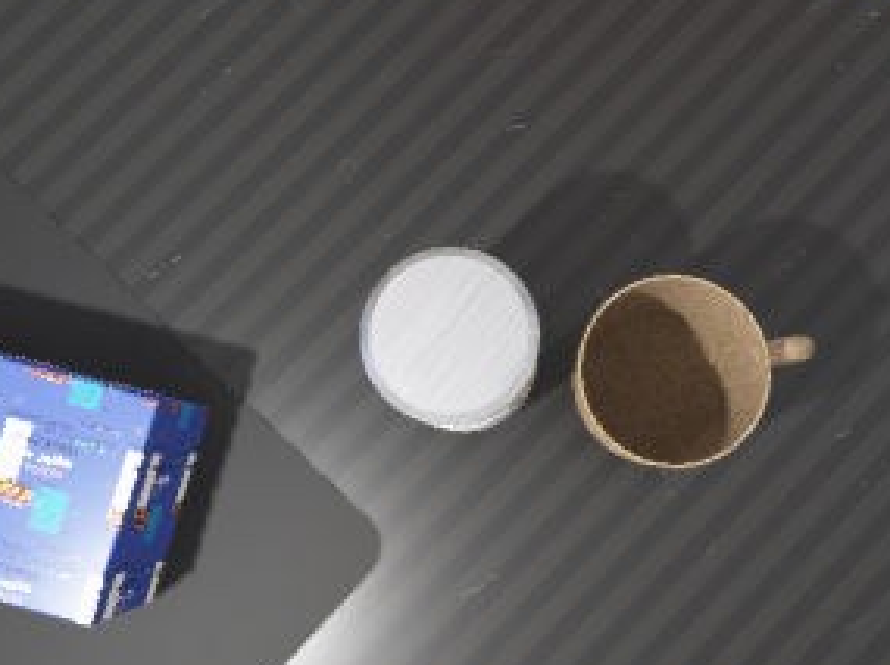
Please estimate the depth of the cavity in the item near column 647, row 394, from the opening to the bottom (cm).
9.1 centimeters
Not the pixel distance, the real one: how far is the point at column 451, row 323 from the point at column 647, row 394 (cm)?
14.8 centimeters
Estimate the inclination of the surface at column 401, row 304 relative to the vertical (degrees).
89°
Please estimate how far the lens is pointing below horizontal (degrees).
82°
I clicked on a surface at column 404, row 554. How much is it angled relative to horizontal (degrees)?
0°
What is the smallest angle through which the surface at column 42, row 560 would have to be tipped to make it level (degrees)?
0°
